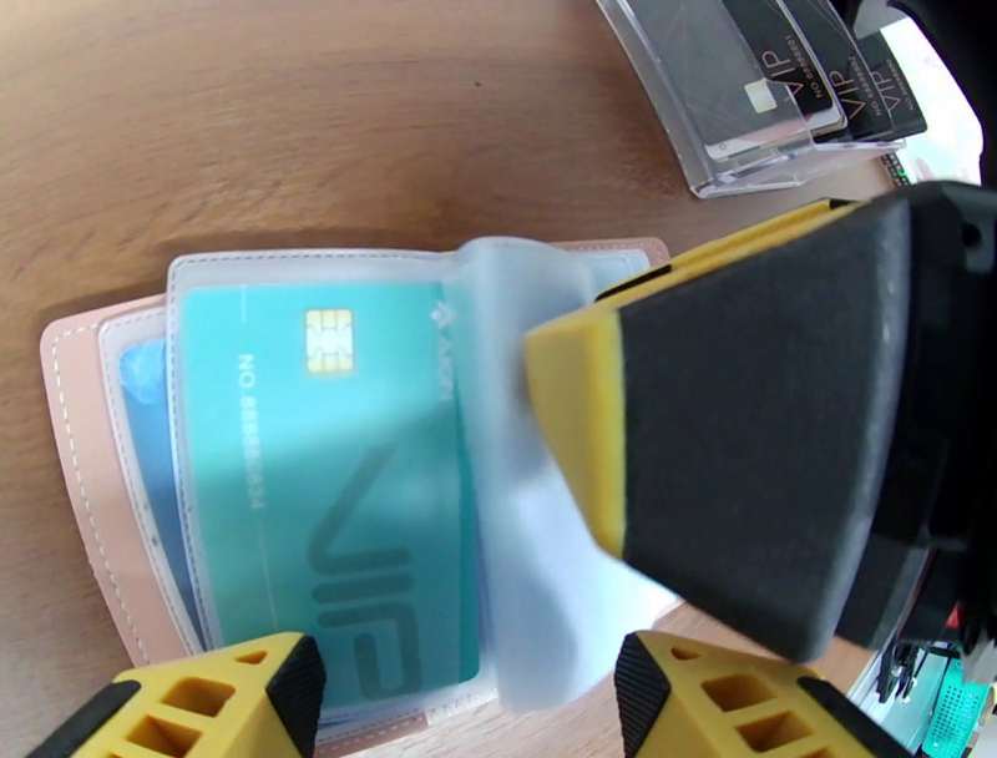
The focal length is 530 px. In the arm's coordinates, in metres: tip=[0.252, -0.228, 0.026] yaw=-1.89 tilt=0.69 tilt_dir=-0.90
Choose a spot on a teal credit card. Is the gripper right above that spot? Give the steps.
Teal credit card: at (327, 478)
Spot straight below the gripper: (465, 628)
Gap right in the image ≈ -0.028 m
Gap up in the image ≈ 0.033 m
Image right, in the arm's axes = (cos(yaw), sin(yaw)) = (cos(-1.89), sin(-1.89)) = (-0.314, -0.949)
Image up, in the arm's axes = (-sin(yaw), cos(yaw)) = (0.949, -0.314)
Move = gap right × image right + gap up × image up = -0.028 × (-0.314, -0.949) + 0.033 × (0.949, -0.314) = (0.040, 0.016) m
Goal = tip + move = (0.252, -0.228) + (0.040, 0.016) = (0.292, -0.212) m
Distance to move = √(0.040² + 0.016²) = 0.043 m
Lined up (within 0.02 m)? 0.043 ≥ 0.02, so no
